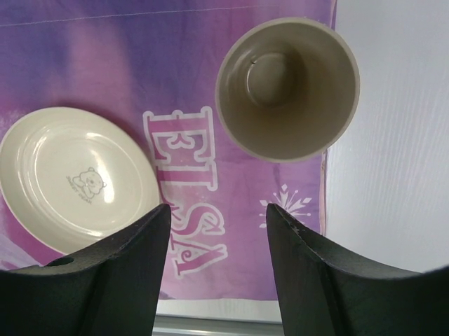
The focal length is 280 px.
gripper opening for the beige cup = 8.5 centimeters.
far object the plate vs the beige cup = The plate.
